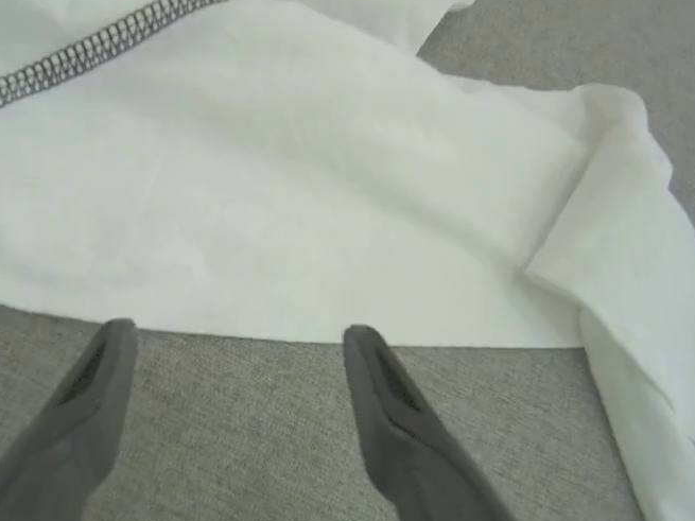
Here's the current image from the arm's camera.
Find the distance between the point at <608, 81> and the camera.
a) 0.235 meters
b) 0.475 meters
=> a
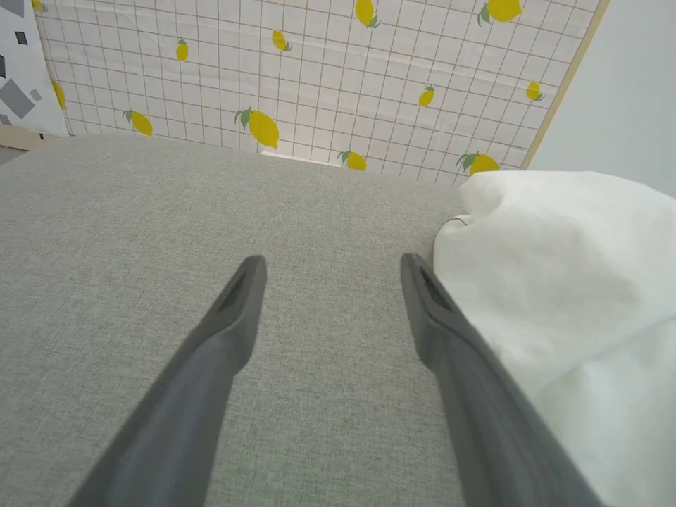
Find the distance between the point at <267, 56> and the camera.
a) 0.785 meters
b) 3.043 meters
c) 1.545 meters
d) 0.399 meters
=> a
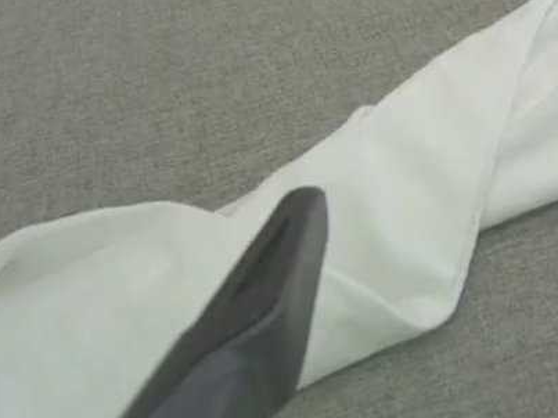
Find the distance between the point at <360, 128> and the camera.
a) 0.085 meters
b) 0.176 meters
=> b
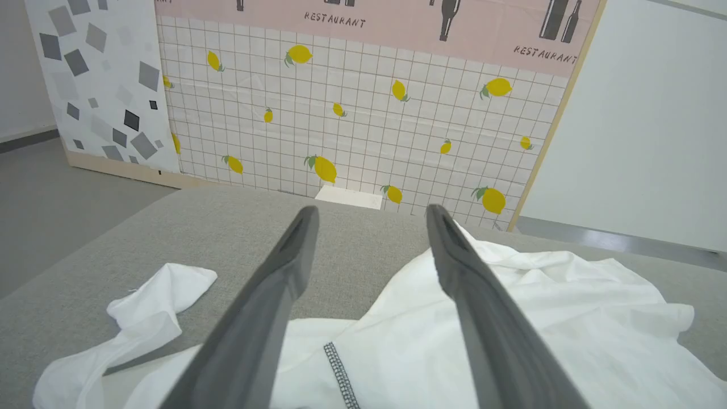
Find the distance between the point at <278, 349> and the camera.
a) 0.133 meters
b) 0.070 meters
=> b
